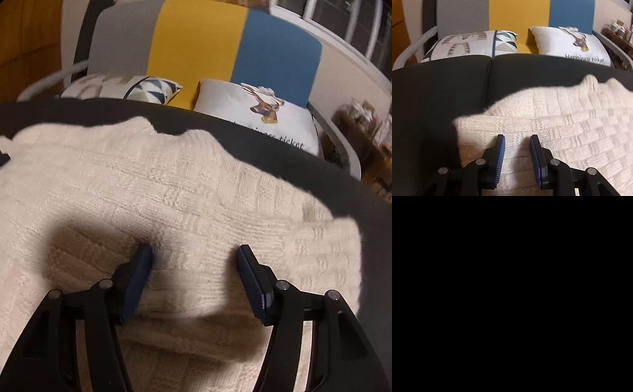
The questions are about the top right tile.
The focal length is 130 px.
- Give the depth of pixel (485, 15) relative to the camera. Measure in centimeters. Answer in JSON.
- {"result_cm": 65.1}
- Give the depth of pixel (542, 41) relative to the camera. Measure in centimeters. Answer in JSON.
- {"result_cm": 62.7}
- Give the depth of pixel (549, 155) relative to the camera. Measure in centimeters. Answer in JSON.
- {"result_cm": 8.6}
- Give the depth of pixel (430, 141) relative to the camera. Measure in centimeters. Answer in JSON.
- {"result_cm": 14.2}
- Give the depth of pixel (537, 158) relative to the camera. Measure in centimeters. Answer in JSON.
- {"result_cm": 8.1}
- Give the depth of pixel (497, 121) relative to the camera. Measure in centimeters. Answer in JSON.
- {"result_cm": 13.7}
